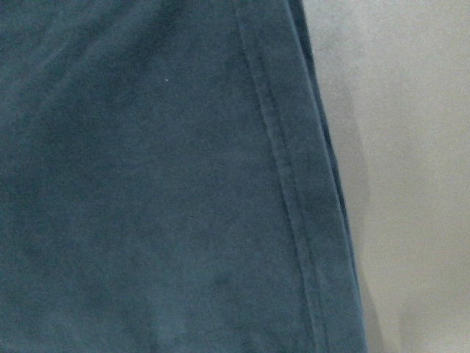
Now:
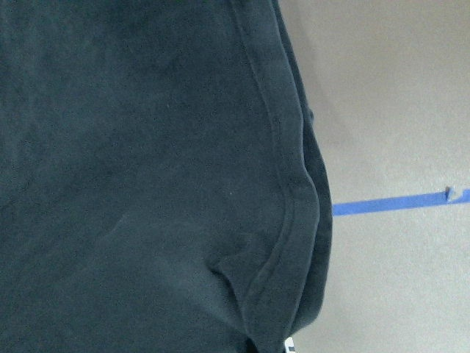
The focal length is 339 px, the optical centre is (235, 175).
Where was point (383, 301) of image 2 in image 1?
out of view
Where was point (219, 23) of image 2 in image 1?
[243, 169]
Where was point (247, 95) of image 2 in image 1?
[281, 275]
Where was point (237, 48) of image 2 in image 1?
[268, 204]
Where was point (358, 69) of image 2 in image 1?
[446, 241]
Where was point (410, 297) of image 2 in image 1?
out of view
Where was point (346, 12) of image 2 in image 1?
[425, 164]
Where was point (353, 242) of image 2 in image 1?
out of view
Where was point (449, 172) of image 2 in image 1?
out of view
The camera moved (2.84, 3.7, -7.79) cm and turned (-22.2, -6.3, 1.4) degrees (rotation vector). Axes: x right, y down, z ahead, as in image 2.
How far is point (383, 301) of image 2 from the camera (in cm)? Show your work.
In image 1: out of view, so can't triangulate
Depth by eye ≈ 28.0 cm
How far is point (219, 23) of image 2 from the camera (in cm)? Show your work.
In image 1: (243, 169)
Lens distortion: small
Without the rotation = (243, 169) rotated by (22.2, 6.3, -1.4) degrees = (282, 28)
Disparity in x = 282 − 219 = 63 px
Pixels from centre = 282 − 235 = 47 px
Depth = (focal length × move right − pixels from centre × move ahead) / disparity = (339 × 2.84 − 47 × (-7.79)) / 63 = (962.76 − (-366.13)) / 63 = 1328.89 / 63 = 21.1 cm
